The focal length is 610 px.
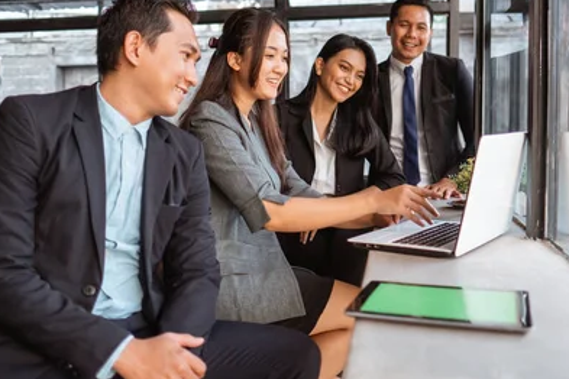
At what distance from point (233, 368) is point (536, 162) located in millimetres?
958

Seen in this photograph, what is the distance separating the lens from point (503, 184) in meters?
1.48

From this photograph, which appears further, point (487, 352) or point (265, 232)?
point (265, 232)

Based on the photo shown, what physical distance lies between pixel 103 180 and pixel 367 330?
0.68 m

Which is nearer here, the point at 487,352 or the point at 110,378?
the point at 487,352

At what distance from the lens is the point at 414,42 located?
2.73 m

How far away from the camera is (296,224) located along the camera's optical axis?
1.59 m

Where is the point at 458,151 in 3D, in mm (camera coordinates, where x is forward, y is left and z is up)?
(2878, -826, 183)

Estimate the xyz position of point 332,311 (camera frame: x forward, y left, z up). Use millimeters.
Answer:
(1797, -140, -357)

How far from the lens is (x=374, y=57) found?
244 centimetres

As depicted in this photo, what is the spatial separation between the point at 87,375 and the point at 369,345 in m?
0.60

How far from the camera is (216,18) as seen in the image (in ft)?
13.4

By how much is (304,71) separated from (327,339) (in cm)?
253

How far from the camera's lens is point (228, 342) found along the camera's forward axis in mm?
1386

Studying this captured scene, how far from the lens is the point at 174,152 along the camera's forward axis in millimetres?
1425

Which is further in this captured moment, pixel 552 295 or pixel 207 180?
pixel 207 180

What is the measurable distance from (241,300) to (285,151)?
2.81 feet

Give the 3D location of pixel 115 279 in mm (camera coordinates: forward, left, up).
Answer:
(1343, 371, -197)

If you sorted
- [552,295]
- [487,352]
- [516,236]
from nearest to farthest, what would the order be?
[487,352]
[552,295]
[516,236]

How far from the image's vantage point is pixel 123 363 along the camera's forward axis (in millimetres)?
1167

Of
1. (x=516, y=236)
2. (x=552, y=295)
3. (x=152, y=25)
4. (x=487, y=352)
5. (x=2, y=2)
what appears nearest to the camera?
(x=487, y=352)

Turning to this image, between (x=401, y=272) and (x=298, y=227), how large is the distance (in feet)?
1.40

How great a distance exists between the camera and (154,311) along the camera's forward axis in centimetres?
135
